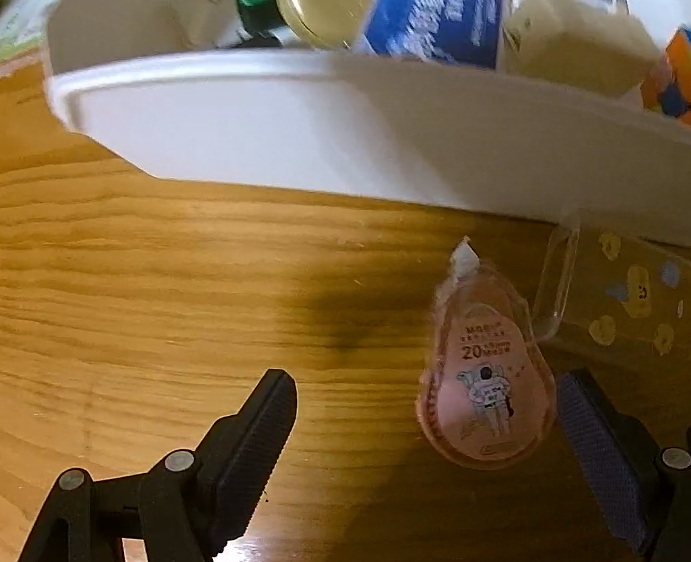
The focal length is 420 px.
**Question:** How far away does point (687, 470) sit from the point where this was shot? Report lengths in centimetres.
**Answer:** 5.4 centimetres

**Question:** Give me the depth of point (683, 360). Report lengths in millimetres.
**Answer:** 108 millimetres

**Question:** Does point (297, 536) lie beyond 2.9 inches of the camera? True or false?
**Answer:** True

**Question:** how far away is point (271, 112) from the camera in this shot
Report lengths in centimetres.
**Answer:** 9.9 centimetres

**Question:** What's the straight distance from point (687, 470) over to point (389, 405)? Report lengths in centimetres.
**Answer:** 10.3 centimetres

